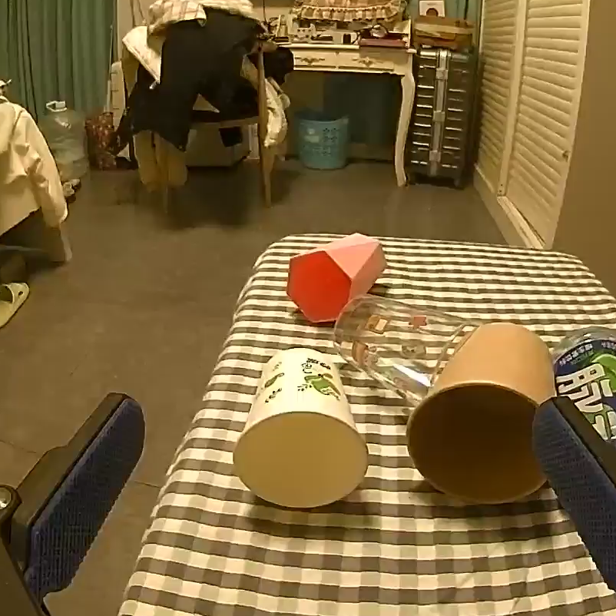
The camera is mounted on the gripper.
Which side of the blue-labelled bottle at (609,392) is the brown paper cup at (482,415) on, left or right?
Left
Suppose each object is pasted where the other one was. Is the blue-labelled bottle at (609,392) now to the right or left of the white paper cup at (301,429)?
Left
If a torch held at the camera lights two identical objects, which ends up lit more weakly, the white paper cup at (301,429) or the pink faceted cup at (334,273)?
The pink faceted cup
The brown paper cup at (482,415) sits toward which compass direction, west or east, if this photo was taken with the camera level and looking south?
West
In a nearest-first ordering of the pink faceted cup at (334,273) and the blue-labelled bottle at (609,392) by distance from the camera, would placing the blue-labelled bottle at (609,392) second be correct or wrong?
Wrong
